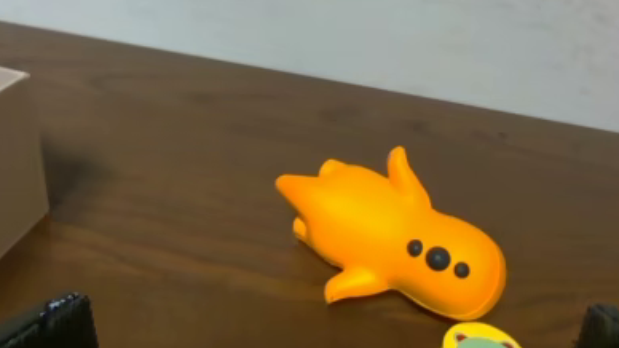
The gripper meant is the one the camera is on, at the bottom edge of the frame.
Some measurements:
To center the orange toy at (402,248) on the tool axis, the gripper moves 1.6 inches to the right and 4.2 inches down.
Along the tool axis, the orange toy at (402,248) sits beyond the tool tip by 7.1 inches.
